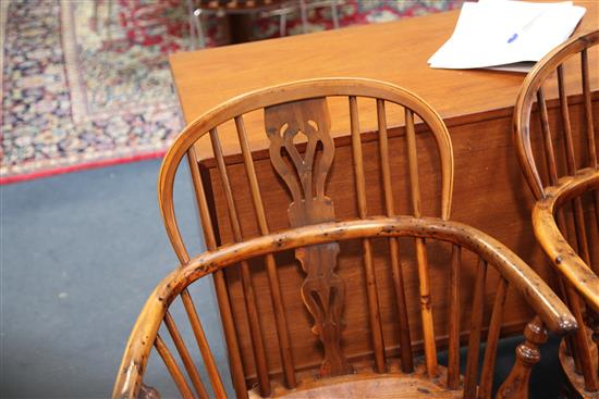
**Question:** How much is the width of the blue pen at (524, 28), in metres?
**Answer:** 0.010

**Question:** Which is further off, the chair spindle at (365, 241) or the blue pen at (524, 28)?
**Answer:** blue pen

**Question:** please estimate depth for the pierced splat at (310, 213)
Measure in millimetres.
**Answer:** 1954

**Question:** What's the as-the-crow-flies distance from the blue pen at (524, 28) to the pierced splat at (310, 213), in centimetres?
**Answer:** 64.4

